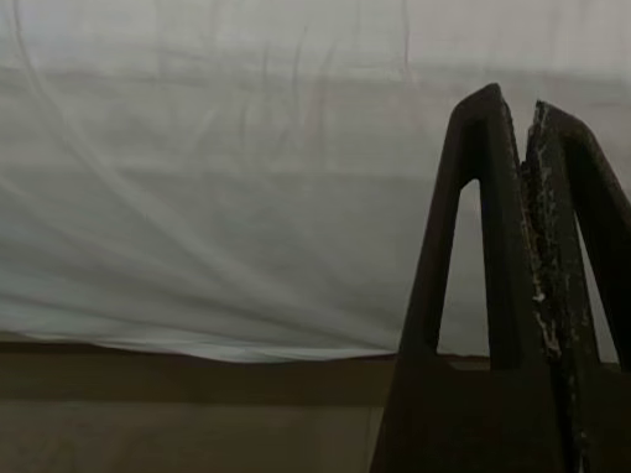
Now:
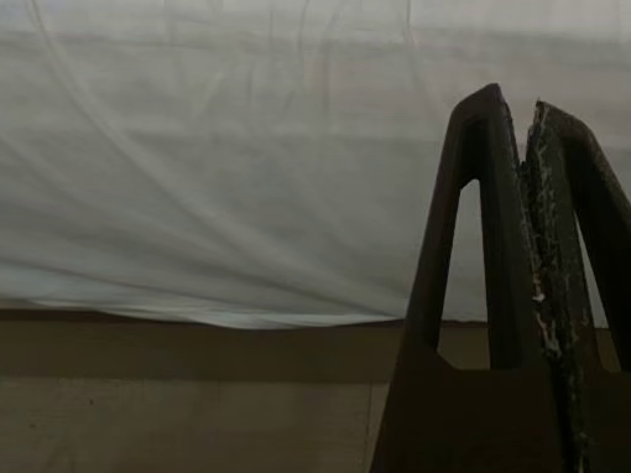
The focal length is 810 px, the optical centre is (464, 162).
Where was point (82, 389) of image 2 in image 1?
[74, 412]
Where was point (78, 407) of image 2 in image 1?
[70, 432]
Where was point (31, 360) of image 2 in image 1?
[23, 383]
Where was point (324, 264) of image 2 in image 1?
[320, 300]
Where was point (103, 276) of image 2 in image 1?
[93, 310]
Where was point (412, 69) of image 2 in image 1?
[411, 108]
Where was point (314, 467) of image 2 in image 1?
out of view
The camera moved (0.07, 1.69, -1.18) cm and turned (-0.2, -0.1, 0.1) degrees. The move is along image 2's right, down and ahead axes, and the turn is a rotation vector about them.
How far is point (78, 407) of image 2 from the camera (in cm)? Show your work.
Same point in image 1: (70, 432)
Lens distortion: small
Without the rotation = (70, 432) rotated by (0.2, 0.1, -0.1) degrees = (73, 429)
Disparity in y = 429 - 407 = 22 px
Pixels from centre = 429 - 162 = 267 px
Depth = (focal length × move down - pixels from centre × move ahead) / disparity = (810 × 1.69 - 267 × (-1.18)) / 22 = (1368.9 - (-315.06)) / 22 = 1683.96 / 22 = 76.5 cm
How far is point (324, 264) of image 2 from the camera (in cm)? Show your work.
Same point in image 1: (320, 300)
Lens distortion: small
Without the rotation = (320, 300) rotated by (0.2, 0.1, -0.1) degrees = (322, 297)
Disparity in y = 297 - 264 = 33 px
Pixels from centre = 297 - 162 = 135 px
Depth = (focal length × move down - pixels from centre × move ahead) / disparity = (810 × 1.69 - 135 × (-1.18)) / 33 = (1368.9 - (-159.3)) / 33 = 1528.2 / 33 = 46.3 cm
